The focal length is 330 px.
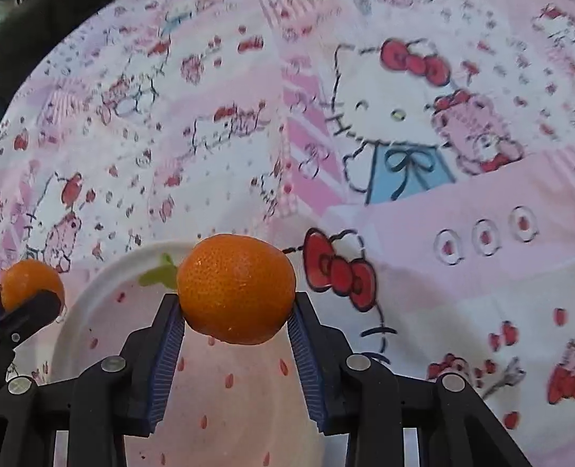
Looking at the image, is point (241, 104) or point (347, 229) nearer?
point (347, 229)

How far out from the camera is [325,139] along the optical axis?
0.643 ft

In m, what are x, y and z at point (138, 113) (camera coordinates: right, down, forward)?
(-0.148, -0.122, 0.289)

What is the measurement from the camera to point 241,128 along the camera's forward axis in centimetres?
23.2

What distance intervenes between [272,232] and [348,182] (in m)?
0.05

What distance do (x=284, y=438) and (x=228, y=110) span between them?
0.770ft

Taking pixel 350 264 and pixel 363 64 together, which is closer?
pixel 350 264

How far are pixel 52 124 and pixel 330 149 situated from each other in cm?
36.7

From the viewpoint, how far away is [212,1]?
0.34 m

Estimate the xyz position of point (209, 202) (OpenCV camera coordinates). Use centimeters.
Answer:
(-5.1, -2.0, 20.8)

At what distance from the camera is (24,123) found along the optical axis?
12.44 inches

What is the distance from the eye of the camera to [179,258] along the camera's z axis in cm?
19.4

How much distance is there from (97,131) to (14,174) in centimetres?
14.0

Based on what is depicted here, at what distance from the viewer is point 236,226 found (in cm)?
19.5

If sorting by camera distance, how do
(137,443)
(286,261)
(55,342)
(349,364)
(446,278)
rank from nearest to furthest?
(349,364) < (286,261) < (446,278) < (137,443) < (55,342)

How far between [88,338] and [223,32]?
0.32 m

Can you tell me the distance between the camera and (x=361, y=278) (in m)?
0.16

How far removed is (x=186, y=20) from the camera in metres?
0.34

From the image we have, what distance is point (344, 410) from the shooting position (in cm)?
6.6

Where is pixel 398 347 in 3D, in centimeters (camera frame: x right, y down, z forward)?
(5.5, 5.4, 14.4)

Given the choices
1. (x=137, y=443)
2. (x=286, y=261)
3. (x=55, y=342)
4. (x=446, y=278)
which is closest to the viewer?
(x=286, y=261)

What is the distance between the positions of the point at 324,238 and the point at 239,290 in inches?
3.04
